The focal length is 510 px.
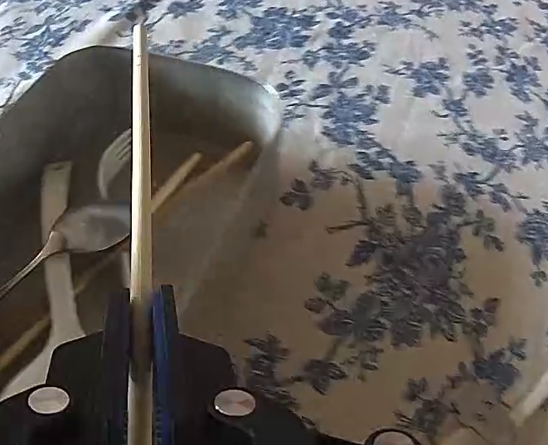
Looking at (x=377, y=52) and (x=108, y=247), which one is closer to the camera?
(x=108, y=247)

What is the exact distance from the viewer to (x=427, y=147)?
0.293 meters

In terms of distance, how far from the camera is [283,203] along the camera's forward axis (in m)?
0.260

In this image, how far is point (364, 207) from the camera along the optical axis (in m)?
0.263

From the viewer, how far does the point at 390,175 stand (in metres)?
0.278

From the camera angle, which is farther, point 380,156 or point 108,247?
point 380,156

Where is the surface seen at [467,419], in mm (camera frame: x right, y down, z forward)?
(88, 84, 199)

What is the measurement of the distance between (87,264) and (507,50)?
354 millimetres

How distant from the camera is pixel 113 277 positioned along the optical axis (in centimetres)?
21.8

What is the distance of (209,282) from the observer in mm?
229

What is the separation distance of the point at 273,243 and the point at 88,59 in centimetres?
13.5

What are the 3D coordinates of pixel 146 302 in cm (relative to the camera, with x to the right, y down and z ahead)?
(-3.0, 1.9, 11.9)

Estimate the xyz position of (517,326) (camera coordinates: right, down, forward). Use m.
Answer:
(0.122, 0.051, 0.227)

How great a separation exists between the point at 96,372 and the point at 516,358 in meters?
0.201

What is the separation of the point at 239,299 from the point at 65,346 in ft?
0.440

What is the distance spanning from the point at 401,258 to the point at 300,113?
110mm

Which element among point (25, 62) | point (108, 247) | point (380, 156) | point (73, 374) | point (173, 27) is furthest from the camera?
point (173, 27)

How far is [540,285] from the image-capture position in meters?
0.242

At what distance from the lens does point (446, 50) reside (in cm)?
35.8

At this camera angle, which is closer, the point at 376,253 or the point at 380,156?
the point at 376,253

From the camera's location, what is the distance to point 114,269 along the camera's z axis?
8.65 inches

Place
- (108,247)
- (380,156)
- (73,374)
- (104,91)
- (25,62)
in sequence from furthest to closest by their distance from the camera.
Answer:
(25,62) > (380,156) > (104,91) > (108,247) > (73,374)

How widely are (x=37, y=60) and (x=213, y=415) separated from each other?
32.1cm
